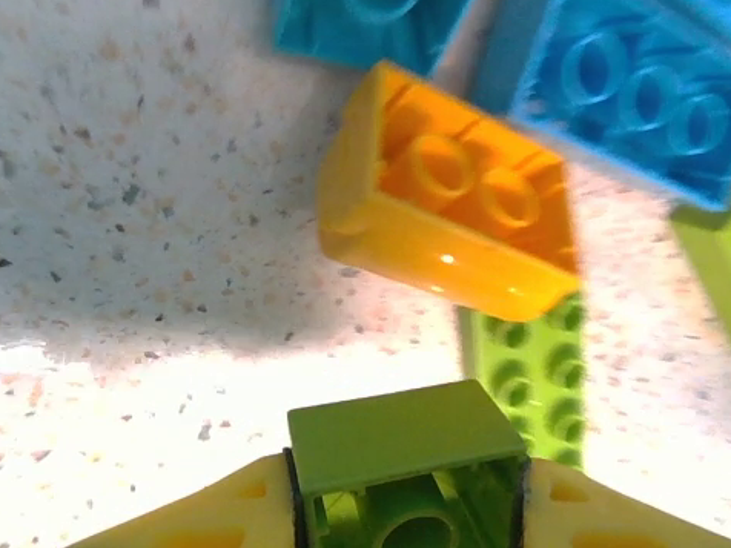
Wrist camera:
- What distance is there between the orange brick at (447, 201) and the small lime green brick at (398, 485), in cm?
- Best guess: 4.9 cm.
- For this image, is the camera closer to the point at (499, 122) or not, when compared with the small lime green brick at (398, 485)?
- No
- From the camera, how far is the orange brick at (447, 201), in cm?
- Roughly 10.6 cm.
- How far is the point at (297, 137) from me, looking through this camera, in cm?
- Close to 12.3 cm.
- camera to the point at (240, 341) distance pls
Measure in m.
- It's 0.131 m away.
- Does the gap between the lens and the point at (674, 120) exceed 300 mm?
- No
